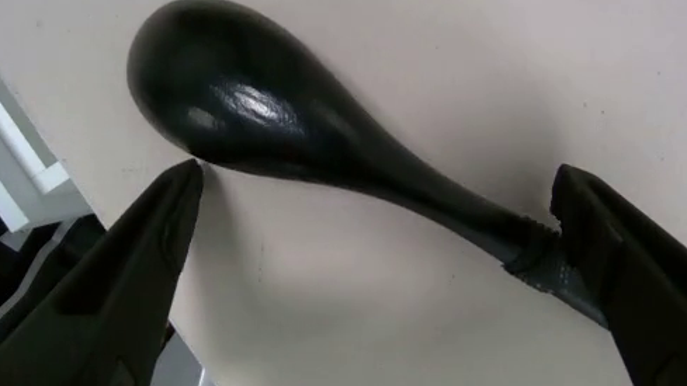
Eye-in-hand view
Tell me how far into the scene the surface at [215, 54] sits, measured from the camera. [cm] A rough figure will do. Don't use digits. eleven centimetres
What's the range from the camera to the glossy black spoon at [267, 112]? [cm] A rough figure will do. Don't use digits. eleven centimetres
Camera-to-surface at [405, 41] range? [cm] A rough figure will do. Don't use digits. thirteen centimetres
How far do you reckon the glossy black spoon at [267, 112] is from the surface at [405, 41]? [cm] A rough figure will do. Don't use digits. five centimetres
